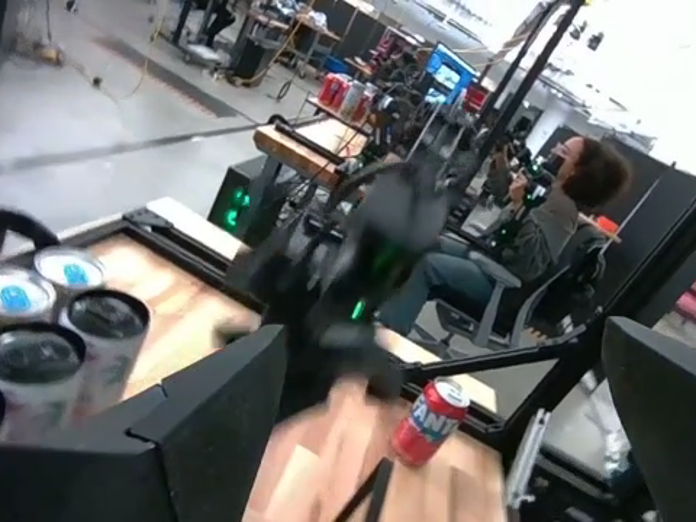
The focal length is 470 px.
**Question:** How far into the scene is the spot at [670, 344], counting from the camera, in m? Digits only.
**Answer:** 0.082

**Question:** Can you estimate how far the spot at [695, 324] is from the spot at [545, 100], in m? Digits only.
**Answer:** 2.667

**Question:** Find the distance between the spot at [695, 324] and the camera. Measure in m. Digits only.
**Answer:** 4.319

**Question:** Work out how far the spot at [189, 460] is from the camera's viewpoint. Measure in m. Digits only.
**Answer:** 0.069

